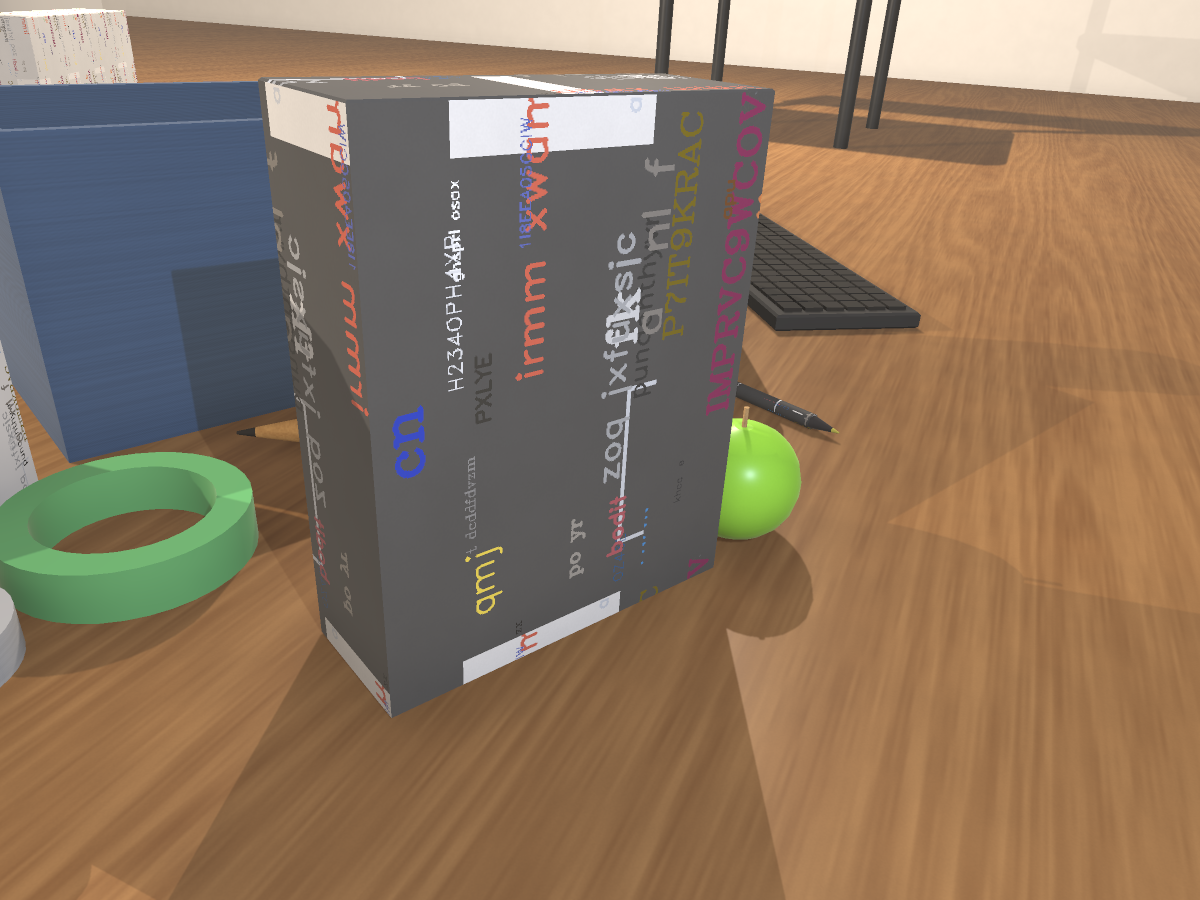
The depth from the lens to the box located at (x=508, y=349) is 29.4 cm.
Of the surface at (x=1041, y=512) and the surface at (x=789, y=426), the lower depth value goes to the surface at (x=1041, y=512).
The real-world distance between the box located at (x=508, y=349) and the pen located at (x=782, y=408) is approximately 31.8 cm.
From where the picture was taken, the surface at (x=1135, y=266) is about 99.3 cm away.
